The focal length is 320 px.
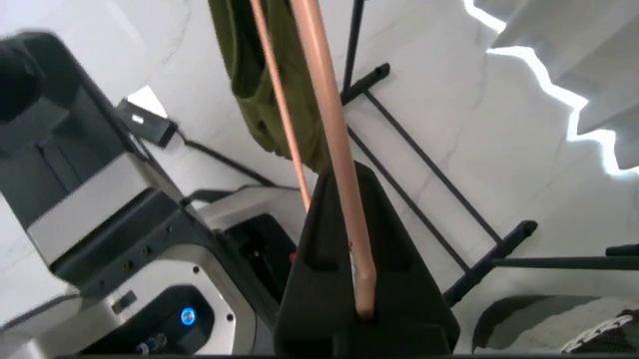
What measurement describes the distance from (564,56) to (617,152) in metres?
0.36

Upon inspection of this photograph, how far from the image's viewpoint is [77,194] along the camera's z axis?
34.9cm

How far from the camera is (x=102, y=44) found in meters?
1.23

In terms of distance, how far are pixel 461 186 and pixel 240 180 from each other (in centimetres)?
74.0

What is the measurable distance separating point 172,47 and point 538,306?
1426mm

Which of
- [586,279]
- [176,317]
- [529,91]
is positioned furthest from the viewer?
[529,91]

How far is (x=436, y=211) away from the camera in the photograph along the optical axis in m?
1.05

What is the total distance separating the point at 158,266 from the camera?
1.112 feet

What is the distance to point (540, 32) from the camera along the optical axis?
3.503ft

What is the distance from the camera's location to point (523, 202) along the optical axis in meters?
1.05

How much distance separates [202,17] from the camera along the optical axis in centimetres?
124.0

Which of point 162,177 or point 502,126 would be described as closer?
point 162,177

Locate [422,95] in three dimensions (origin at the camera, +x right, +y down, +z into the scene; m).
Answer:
(0.383, -0.304, 1.150)

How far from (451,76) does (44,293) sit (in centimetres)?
155.3

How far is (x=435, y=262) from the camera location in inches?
39.74

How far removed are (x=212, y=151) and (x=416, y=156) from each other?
0.70 metres

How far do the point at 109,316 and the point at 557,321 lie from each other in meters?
0.77

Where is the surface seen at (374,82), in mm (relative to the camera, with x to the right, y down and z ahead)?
(210, -348, 1143)

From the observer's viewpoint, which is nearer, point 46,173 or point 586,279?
point 46,173

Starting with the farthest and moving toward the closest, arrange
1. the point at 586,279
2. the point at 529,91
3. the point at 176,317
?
the point at 529,91, the point at 586,279, the point at 176,317

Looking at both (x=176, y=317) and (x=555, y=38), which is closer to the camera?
(x=176, y=317)

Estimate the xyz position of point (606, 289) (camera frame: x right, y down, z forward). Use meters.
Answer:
(0.898, 0.338, 0.977)

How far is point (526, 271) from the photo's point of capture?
100.0 cm
